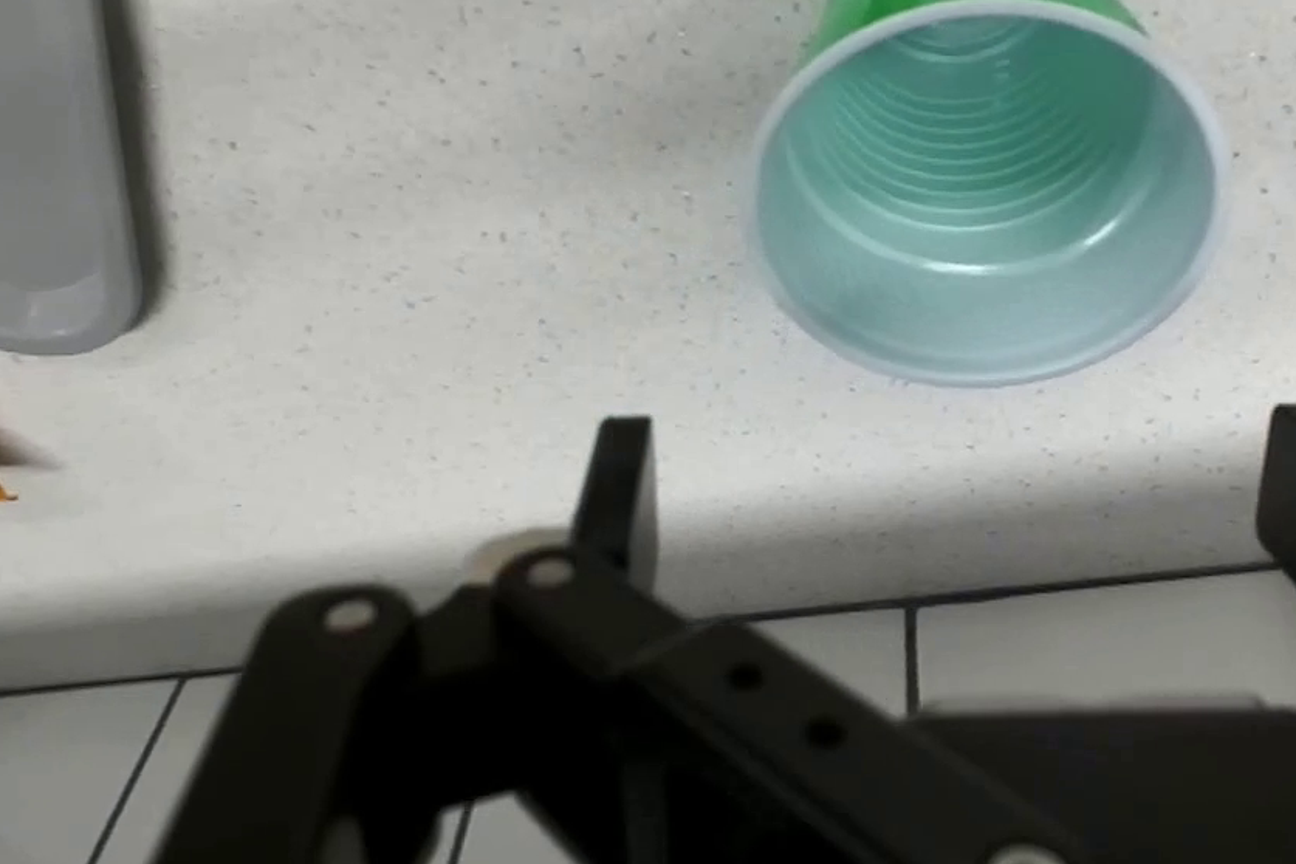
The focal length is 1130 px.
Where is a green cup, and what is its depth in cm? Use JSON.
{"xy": [988, 214], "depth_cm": 27.4}
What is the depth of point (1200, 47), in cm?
31.7
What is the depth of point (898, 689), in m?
0.485
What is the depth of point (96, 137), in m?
0.352
